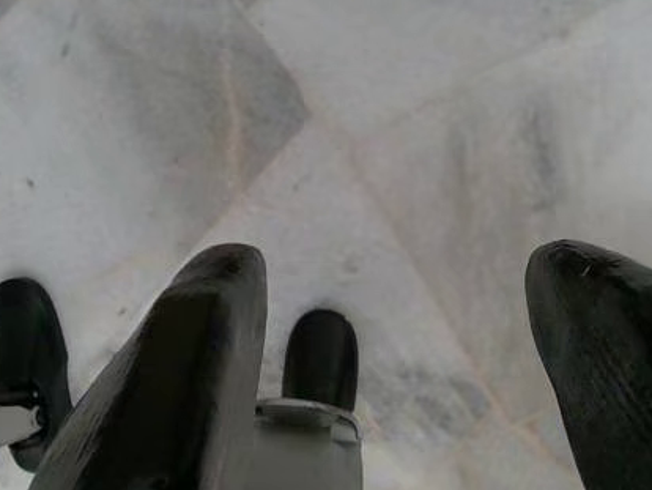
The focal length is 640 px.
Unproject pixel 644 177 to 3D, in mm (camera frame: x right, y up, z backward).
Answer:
(315, 67, -637)

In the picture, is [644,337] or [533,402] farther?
[533,402]

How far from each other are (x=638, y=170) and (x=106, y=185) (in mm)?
542

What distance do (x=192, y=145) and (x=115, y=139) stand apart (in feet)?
0.276

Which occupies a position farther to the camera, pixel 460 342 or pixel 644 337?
pixel 460 342

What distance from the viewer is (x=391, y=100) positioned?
644mm

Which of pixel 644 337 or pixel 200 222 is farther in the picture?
pixel 200 222

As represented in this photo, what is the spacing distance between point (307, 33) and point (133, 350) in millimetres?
624

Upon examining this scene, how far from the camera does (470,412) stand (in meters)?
0.638

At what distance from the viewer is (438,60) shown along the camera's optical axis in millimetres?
642

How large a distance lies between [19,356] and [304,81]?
398 mm

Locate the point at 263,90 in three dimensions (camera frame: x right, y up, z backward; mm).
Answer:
(-65, 159, -651)

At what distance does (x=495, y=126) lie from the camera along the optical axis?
2.099ft

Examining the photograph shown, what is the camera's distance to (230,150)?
65.2 centimetres

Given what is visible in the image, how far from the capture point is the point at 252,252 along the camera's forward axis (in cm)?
10.2

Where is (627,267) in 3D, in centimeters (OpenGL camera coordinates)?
(3.9, -0.3, -8.3)

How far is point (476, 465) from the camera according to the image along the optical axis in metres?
0.638

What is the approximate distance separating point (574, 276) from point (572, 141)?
601mm

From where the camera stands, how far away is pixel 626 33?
63.7 centimetres

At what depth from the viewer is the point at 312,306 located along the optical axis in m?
0.646

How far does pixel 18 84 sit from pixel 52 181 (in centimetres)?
11.4
